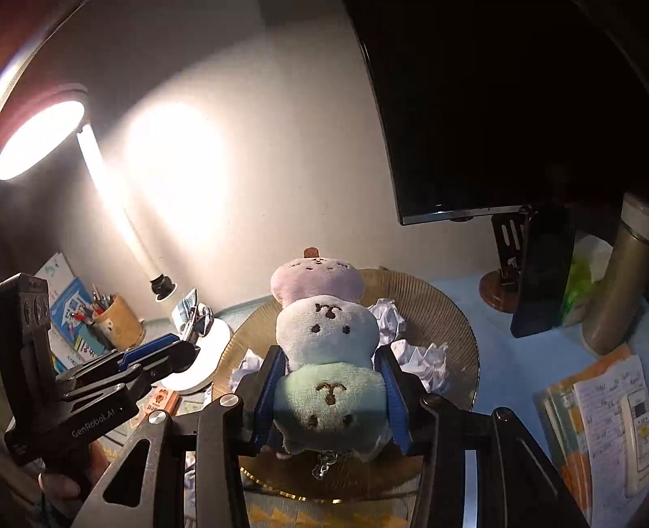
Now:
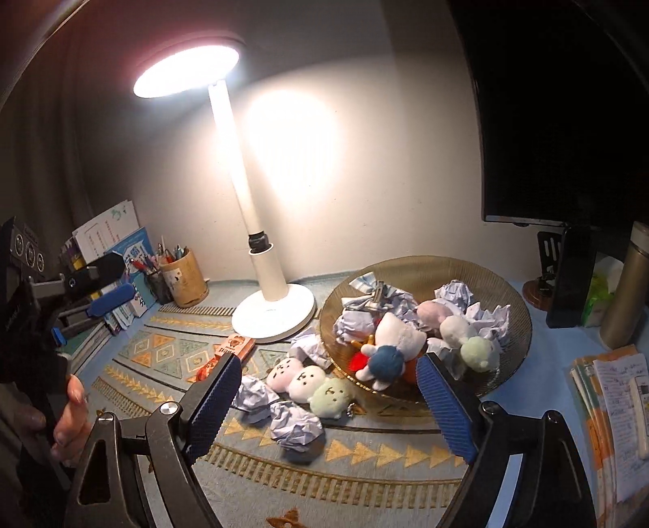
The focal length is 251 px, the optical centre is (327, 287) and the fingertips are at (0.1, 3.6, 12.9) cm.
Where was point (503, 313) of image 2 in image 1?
[439, 354]
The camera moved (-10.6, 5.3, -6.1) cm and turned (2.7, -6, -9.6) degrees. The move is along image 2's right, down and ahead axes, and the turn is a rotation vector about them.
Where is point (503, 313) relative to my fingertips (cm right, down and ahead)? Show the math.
In image 1: (439, 354)
Lens distortion: large, but it has little effect on this depth
With the camera's turn undone = (439, 354) rotated by (-2.7, 6, 9.6) degrees = (459, 392)
Parallax in y = 392 - 313 = 79 px
Pixels from centre = 392 - 287 = 105 px
Depth = (focal length × move down - pixels from centre × move ahead) / parallax = (251 × 5.3 - 105 × (-6.1)) / 79 = (1330.3 - (-640.5)) / 79 = 1970.8 / 79 = 24.9 cm
Right of the camera ≈ 21.4 cm
Down from the camera ≈ 3.1 cm
Offset = (right, down, depth) - fingertips = (21.4, 3.1, 24.9) - (0.1, 3.6, 12.9) = (21.3, -0.5, 12.0) cm
Would the fingertips close on that exact spot? no
